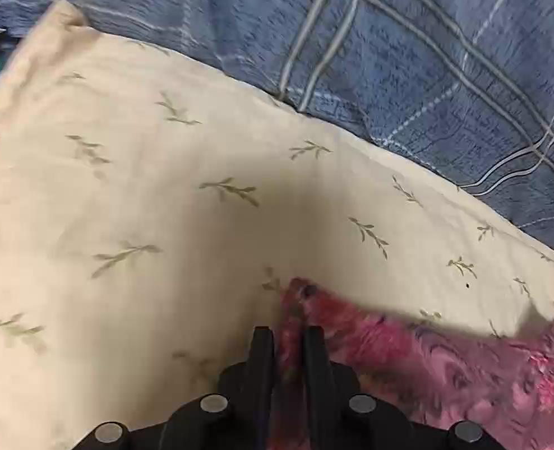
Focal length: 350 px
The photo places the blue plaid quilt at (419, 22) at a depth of 116 mm.
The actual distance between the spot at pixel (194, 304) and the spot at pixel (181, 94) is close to 91 mm.
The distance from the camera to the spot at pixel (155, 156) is 130 mm.
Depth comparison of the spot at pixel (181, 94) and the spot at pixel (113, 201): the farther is the spot at pixel (181, 94).
